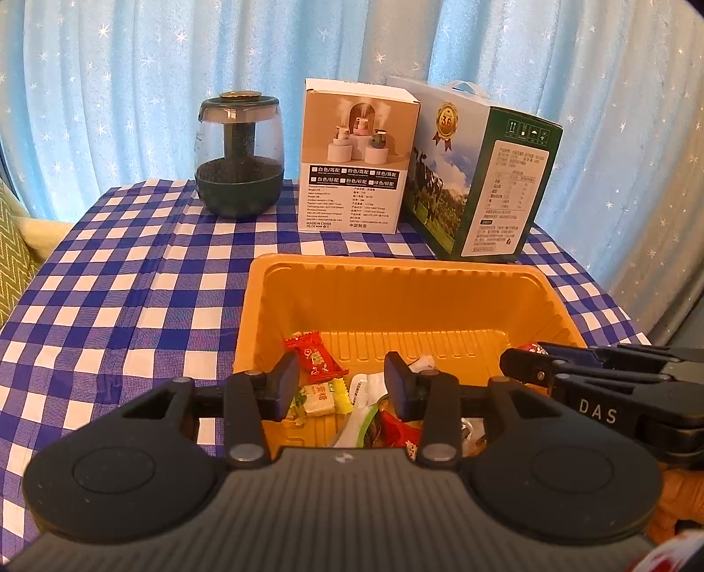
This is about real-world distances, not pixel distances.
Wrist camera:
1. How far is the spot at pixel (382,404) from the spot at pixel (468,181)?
It's about 0.25 metres.
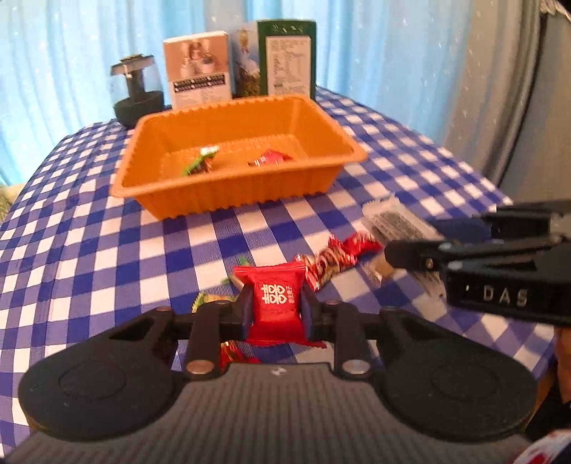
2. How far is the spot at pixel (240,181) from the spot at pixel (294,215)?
It's about 0.07 metres.
